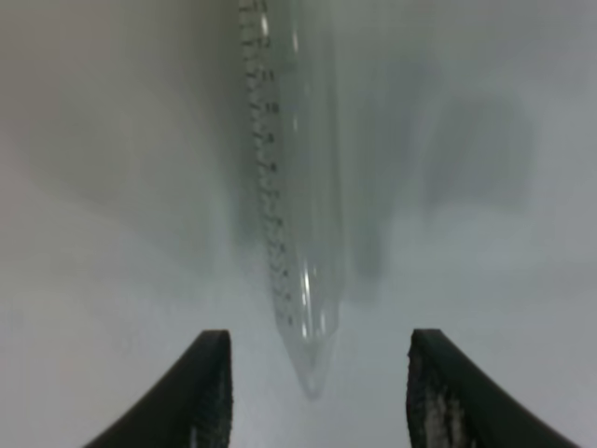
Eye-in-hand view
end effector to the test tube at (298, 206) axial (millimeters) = 36
